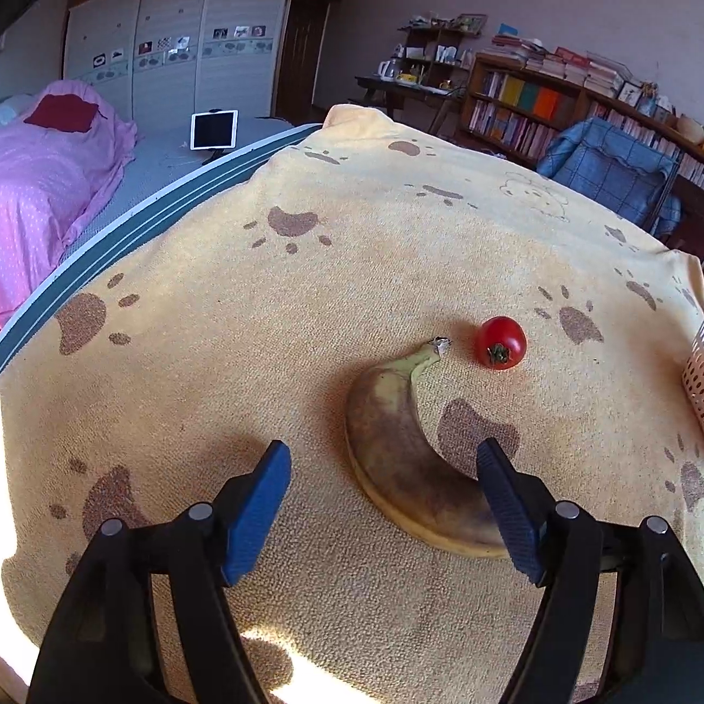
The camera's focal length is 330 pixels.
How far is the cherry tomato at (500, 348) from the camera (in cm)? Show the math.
True span ~ 2.8 cm
Endpoints: (500, 316), (500, 369)
Apparent span = 369 - 316 = 53 px
Depth = focal length * true span / apparent span = 330 * 2.8 / 53 = 17.4 cm
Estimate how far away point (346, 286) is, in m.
0.197
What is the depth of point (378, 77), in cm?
187.3
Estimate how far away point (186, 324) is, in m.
0.157
